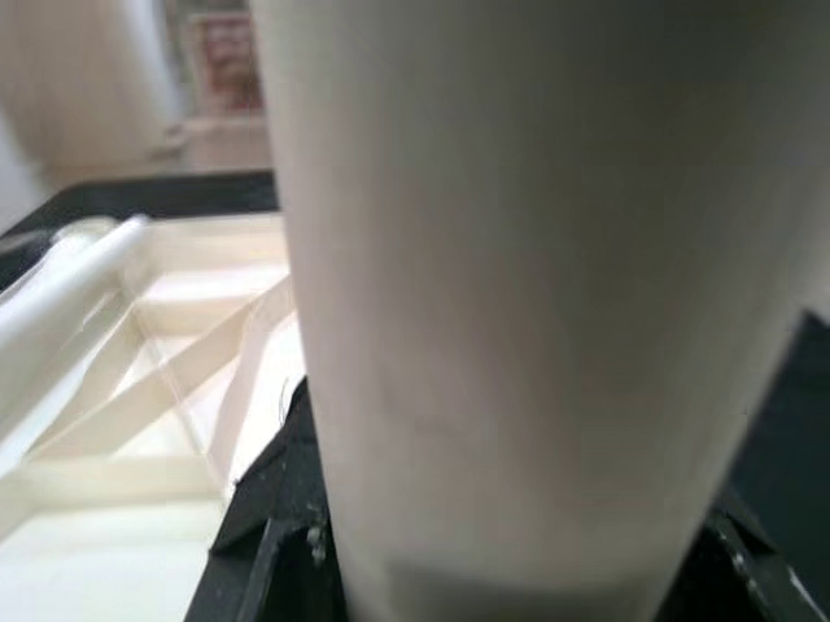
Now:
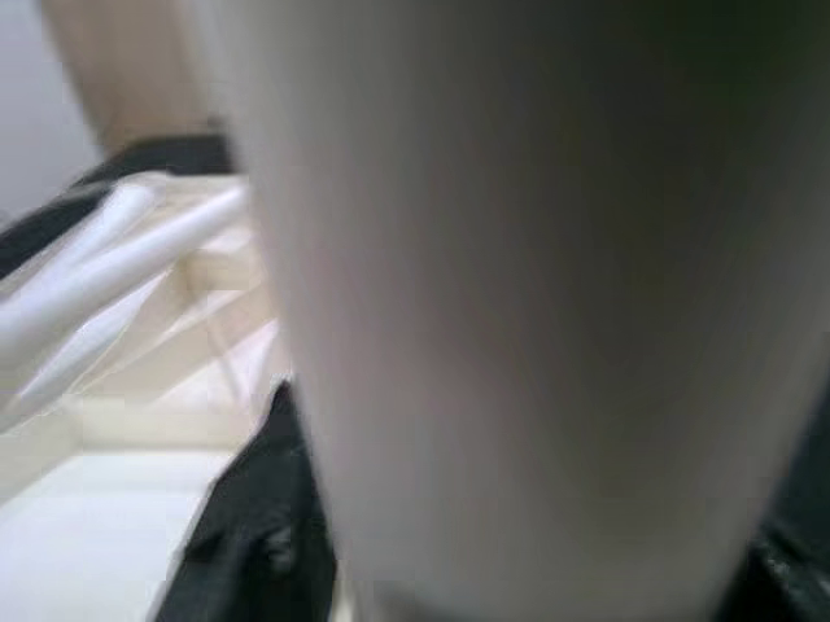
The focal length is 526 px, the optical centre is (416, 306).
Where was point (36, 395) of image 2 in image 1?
out of view
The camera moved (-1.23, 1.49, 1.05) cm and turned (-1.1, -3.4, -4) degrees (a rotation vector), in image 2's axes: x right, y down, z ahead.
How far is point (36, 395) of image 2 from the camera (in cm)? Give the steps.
Match in image 1: out of view, so can't triangulate
Estimated depth ~ 27.6 cm
